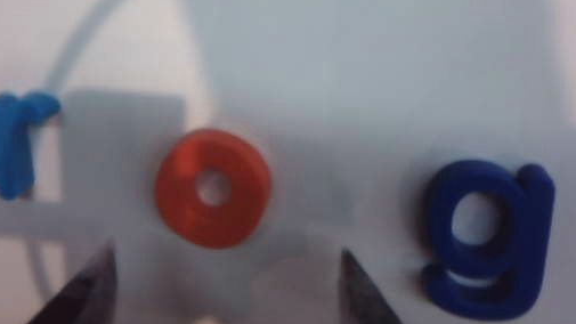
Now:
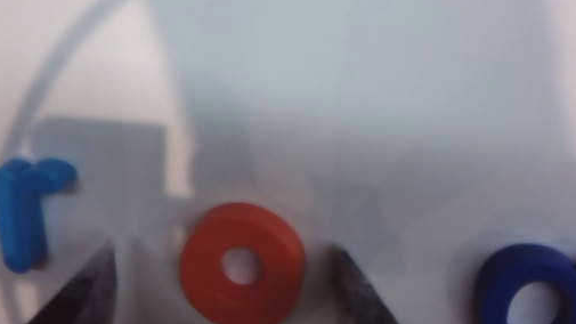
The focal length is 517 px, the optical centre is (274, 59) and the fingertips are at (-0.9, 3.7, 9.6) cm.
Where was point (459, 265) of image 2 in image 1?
[409, 182]
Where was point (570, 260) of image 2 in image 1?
[510, 174]
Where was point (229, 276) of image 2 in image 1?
[202, 196]
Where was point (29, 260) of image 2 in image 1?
[19, 186]
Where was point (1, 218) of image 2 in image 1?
out of view
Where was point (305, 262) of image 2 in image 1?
[269, 187]
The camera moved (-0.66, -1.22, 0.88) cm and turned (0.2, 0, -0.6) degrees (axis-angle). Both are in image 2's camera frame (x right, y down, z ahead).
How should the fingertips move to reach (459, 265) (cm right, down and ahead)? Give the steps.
In image 1: (409, 182)
Lens distortion: small
With the camera's turn undone = (409, 182) rotated by (-0.2, 0, 0.6) degrees = (408, 185)
Shift in y = 185 - 265 = -80 px
Pixels from centre = 185 - 59 = 126 px
Depth = (focal length × move down - pixels from centre × move ahead) / shift = (517 × (-1.22) - 126 × 0.88) / (-80) = (-630.74 - 110.88) / (-80) = -741.62 / (-80) = 9.3 cm
Right of the camera = (x - centre x) × depth / focal length = (459 - 274) × 9.3 / 517 = 3.3 cm
Down from the camera = (y - centre y) × depth / focal length = (265 - 59) × 9.3 / 517 = 3.7 cm
Offset = (right, down, depth) - fingertips = (3.3, 3.7, 9.3) - (-0.9, 3.7, 9.6) = (4.2, 0.0, -0.3) cm
Between the fingers? maybe
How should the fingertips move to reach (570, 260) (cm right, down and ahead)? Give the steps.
In image 1: (510, 174)
Lens distortion: small
With the camera's turn undone = (510, 174) rotated by (-0.2, 0, 0.6) degrees = (509, 178)
Shift in y = 178 - 260 = -82 px
Pixels from centre = 178 - 59 = 119 px
Depth = (focal length × move down - pixels from centre × move ahead) / shift = (517 × (-1.22) - 119 × 0.88) / (-82) = (-630.74 - 104.72) / (-82) = -735.46 / (-82) = 9.0 cm
Right of the camera = (x - centre x) × depth / focal length = (570 - 274) × 9.0 / 517 = 5.2 cm
Down from the camera = (y - centre y) × depth / focal length = (260 - 59) × 9.0 / 517 = 3.5 cm
Offset = (right, down, depth) - fingertips = (5.2, 3.5, 9.0) - (-0.9, 3.7, 9.6) = (6.1, -0.2, -0.6) cm
Between the fingers? no
